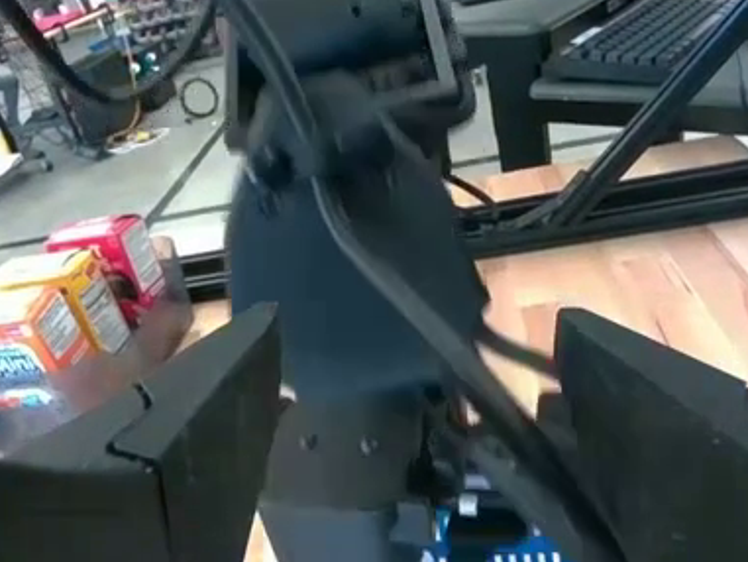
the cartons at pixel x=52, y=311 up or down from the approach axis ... down
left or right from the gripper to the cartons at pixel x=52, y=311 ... left
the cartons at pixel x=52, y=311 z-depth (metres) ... 0.46
